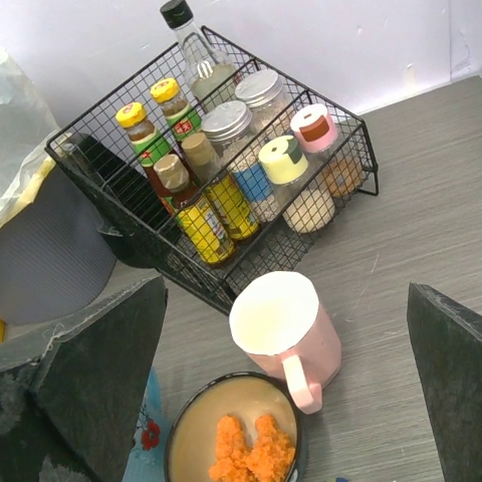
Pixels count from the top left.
The pink mug wider than 100 mm? -> No
camera frame: the location of the pink mug at pixel (282, 328) relative to the bowl at pixel (244, 394), as left/right, up/down, forward/back distances? A rough figure will do. -> Right 37 mm; up 71 mm; back 47 mm
